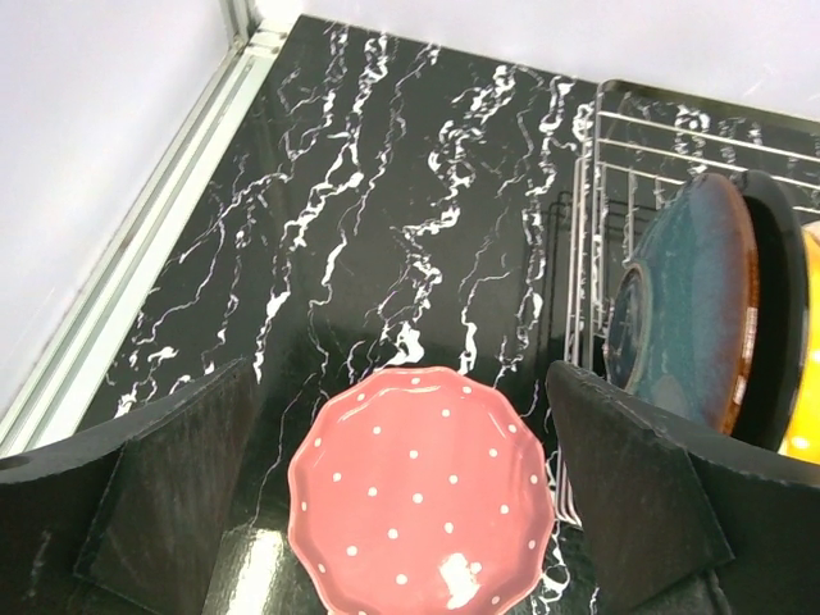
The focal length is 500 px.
Measure the sideways offset of the metal rail at [167, 218] from the jaws. Answer in centimetres. Leave out the unit. Use signs: + is right.
-24.2
How far forward, along the gripper's axis, is the metal rail at [167, 218] from the tips of the jaws in centimetres? Leave out the unit.
30.6
